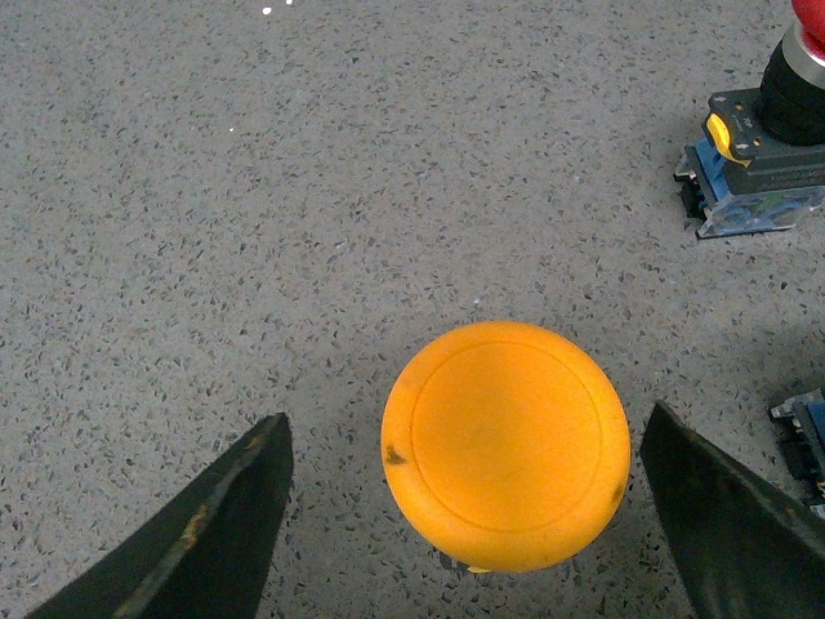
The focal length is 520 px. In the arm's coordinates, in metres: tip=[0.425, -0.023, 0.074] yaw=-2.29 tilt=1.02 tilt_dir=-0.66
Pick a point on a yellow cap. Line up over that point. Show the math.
Yellow cap: pixel (505, 437)
Spot straight below the gripper: (457, 425)
Offset right in the picture ≈ 0.007 m
Offset up in the picture ≈ -0.008 m
Picture right, in the arm's axes = (cos(yaw), sin(yaw)) = (cos(-2.29), sin(-2.29)) = (-0.659, -0.752)
Picture up, in the arm's axes = (-sin(yaw), cos(yaw)) = (0.752, -0.659)
Move = offset right × picture right + offset up × picture up = 0.007 × (-0.659, -0.752) + (-0.008) × (0.752, -0.659) = (-0.011, 0.000) m
New position = tip + move = (0.425, -0.023) + (-0.011, 0.000) = (0.414, -0.023) m
Distance to move = √((-0.011)² + 0.000²) = 0.011 m
Lined up before moving (within 0.02 m)? 0.011 < 0.02, so yes
